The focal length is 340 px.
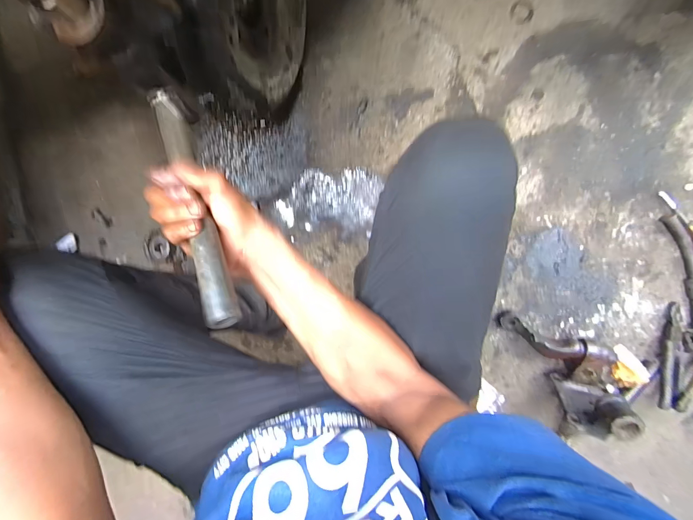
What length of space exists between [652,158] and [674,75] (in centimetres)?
16.7

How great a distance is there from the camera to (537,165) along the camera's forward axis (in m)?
0.74

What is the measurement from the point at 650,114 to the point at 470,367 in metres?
0.72

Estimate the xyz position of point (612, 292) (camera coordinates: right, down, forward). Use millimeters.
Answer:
(572, 70, 744)

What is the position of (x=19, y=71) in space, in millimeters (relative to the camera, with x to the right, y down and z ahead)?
(-717, -413, 749)

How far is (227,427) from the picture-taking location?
42.1cm

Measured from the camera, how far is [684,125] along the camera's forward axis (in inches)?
27.94

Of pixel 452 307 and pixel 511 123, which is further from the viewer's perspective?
pixel 511 123

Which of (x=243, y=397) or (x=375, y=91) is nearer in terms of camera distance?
(x=243, y=397)

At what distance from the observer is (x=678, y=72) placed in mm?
702

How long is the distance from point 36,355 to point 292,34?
0.69 m

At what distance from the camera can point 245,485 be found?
314 mm

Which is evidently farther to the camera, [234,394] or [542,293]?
[542,293]

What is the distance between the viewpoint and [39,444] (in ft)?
0.98

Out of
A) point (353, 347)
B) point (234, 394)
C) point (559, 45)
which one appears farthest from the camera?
point (559, 45)

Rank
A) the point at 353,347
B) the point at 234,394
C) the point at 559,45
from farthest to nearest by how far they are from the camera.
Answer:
1. the point at 559,45
2. the point at 234,394
3. the point at 353,347

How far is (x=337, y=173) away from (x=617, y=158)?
1.940 ft

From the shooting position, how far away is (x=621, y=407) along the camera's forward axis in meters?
0.60

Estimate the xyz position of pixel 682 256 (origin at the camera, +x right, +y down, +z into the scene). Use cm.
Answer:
(70.3, -0.6, 72.4)

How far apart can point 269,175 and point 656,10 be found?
0.86 meters

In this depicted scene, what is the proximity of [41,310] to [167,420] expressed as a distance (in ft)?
0.58

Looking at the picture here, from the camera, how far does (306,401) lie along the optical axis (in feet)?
1.46

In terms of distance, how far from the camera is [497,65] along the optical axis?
731 mm
